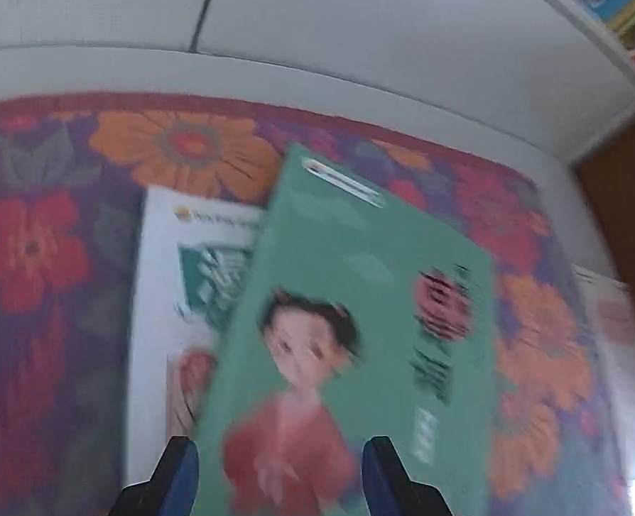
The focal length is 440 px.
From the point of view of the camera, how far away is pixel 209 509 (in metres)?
0.15

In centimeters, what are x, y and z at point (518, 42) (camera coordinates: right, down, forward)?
(19.5, -21.5, 35.4)

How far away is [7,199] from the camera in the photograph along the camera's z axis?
0.18m

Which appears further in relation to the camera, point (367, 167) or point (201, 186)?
point (367, 167)

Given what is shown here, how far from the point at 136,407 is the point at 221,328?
0.171 feet

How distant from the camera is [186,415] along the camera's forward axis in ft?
0.54

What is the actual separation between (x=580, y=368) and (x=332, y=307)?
0.25 m

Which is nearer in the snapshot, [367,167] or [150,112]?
[150,112]

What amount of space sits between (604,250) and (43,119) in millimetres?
590

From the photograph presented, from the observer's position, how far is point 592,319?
364mm

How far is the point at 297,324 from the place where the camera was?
20.4 cm

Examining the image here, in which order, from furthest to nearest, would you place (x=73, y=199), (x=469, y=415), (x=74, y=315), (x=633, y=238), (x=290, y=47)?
(x=633, y=238) → (x=290, y=47) → (x=469, y=415) → (x=73, y=199) → (x=74, y=315)

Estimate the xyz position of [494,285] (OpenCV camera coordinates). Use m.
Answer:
(0.130, 0.016, 0.303)

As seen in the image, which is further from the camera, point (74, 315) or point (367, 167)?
point (367, 167)

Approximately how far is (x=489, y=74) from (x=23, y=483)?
480 millimetres

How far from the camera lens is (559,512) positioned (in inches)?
9.21

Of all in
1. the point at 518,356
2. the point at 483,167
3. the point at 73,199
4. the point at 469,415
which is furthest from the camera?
the point at 483,167

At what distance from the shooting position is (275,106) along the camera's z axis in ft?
0.99

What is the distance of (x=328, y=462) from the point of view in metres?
0.18

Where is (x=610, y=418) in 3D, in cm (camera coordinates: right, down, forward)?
(27.0, 12.9, 31.1)

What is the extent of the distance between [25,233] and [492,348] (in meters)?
0.28

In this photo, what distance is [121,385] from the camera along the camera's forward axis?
163 millimetres

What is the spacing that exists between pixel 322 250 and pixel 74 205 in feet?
0.43
